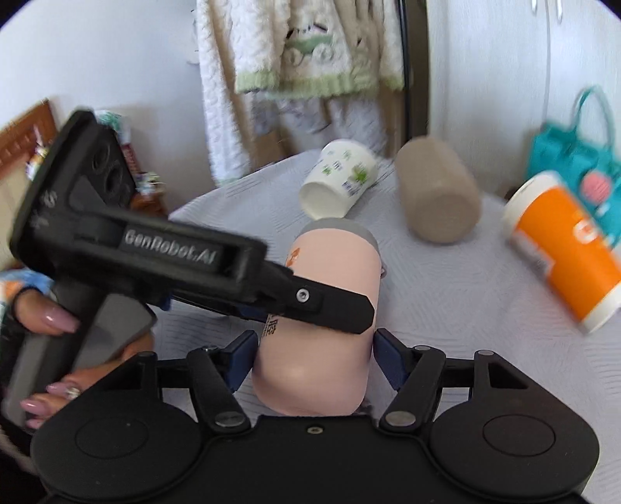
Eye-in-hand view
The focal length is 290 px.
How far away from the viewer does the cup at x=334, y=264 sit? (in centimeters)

14.1 cm

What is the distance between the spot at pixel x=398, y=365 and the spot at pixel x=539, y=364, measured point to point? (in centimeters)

15.0 cm

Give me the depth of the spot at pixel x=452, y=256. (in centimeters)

24.5 cm

